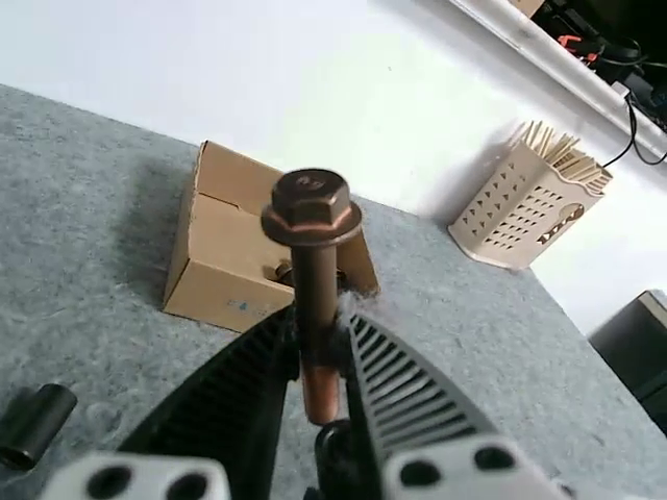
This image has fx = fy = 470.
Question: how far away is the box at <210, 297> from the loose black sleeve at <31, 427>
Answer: 120 millimeters.

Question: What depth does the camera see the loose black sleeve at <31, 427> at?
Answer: 199 millimeters.

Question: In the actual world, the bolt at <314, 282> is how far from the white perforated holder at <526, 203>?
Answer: 553 millimeters.

